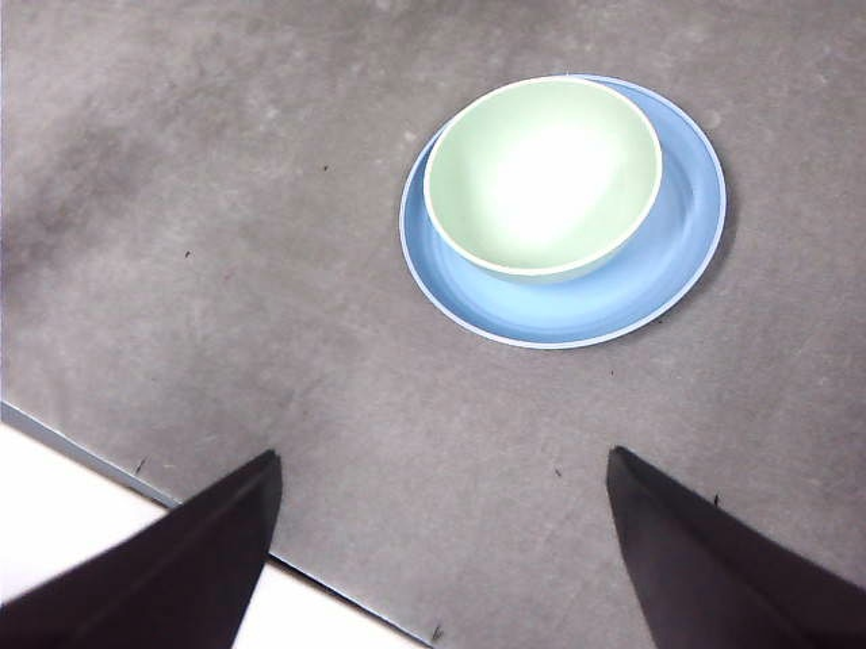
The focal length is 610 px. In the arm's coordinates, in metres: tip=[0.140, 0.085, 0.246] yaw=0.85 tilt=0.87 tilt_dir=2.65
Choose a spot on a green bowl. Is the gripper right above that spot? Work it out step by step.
Green bowl: at (544, 177)
Where the gripper would land: (557, 571)
Error right in the image ≈ 0.012 m (measured parallel to the ground, though from here the point appears left of the landing spot)
Error up in the image ≈ 0.250 m
Image right, in the arm's axes = (cos(yaw), sin(yaw)) = (cos(0.85), sin(0.85)) = (0.660, 0.751)
Image up, in the arm's axes = (-sin(yaw), cos(yaw)) = (-0.751, 0.660)
Move = error right · image right + error up · image up = 0.012 · (0.660, 0.751) + 0.250 · (-0.751, 0.660) = (-0.180, 0.174) m
Goal = tip + move = (0.140, 0.085) + (-0.180, 0.174) = (-0.040, 0.259) m
Length of the move = √((-0.180)² + 0.174²) = 0.250 m
Lined up (within 0.02 m)? 0.250 ≥ 0.02, so no
